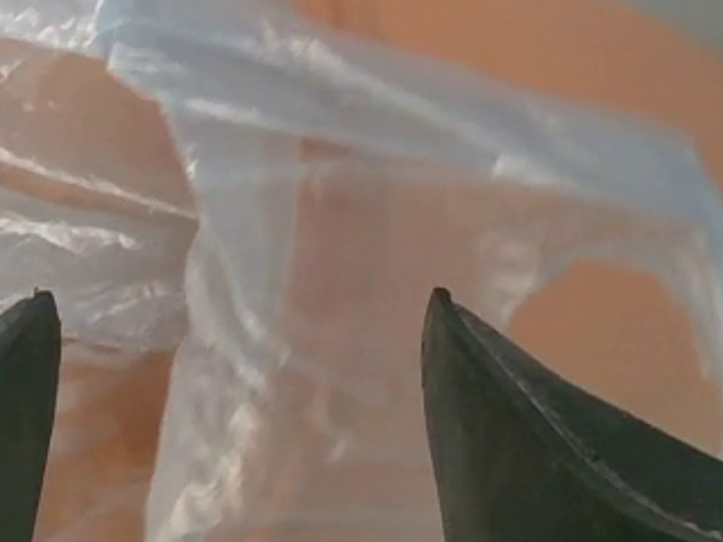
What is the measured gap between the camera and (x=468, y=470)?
124 millimetres

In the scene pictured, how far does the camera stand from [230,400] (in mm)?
195

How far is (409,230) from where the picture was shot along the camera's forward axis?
0.641ft

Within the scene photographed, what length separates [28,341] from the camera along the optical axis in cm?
12.2

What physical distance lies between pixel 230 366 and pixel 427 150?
0.188 ft

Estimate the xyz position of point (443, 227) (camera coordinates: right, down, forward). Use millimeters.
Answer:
(15, -9, 198)

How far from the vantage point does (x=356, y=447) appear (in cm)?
20.4

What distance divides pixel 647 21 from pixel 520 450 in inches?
10.97

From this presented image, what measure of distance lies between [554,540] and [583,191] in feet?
0.376

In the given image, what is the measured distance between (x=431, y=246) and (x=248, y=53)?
5.3 cm

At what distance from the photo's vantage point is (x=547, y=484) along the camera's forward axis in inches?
3.66

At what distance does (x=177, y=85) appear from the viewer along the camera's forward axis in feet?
0.612

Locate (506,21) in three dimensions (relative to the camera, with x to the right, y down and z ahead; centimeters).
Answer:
(4.0, -7.0, 27.4)

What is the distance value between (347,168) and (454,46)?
0.256 ft

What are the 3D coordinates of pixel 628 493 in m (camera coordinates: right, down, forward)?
(0.021, 0.017, 0.082)

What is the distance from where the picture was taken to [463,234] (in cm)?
19.9

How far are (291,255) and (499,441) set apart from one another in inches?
3.40

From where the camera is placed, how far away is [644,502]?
0.259ft
